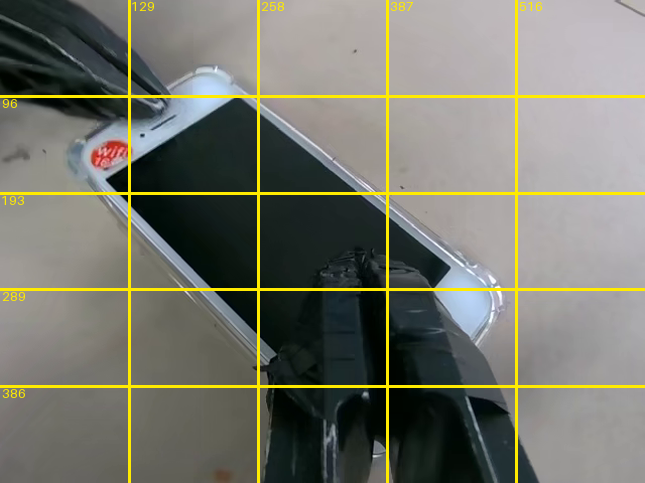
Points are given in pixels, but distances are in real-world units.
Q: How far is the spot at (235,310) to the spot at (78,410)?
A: 0.049 metres
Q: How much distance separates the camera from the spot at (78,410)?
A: 0.102 metres
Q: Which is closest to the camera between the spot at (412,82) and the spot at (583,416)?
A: The spot at (583,416)
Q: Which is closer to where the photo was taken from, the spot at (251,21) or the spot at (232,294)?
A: The spot at (232,294)
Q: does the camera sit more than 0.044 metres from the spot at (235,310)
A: Yes
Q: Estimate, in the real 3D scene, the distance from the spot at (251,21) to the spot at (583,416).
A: 0.179 metres
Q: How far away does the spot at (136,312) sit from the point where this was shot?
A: 0.112 metres
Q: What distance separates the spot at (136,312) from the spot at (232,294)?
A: 0.031 metres
